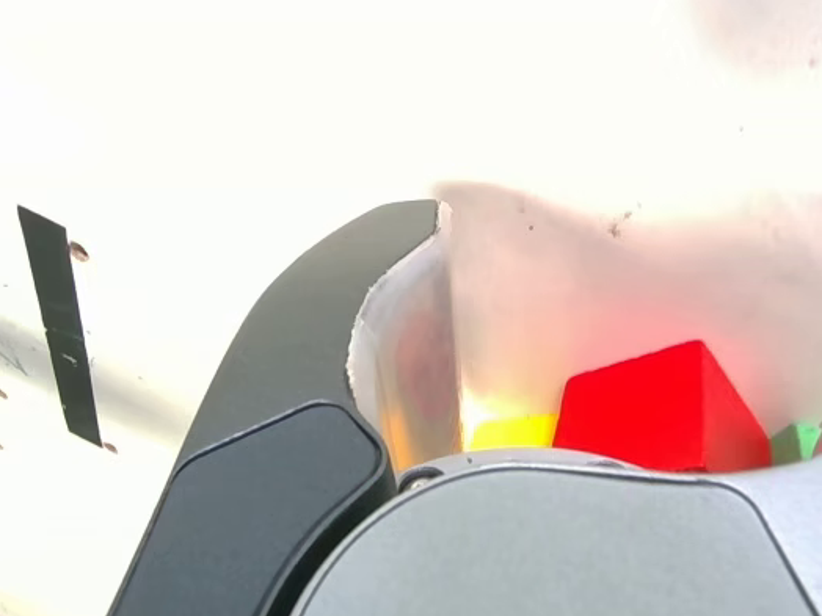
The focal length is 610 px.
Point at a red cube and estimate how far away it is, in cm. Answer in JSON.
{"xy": [659, 411], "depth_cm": 14.5}
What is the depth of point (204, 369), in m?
0.23
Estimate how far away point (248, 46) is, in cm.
14.7
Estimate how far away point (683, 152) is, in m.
0.13
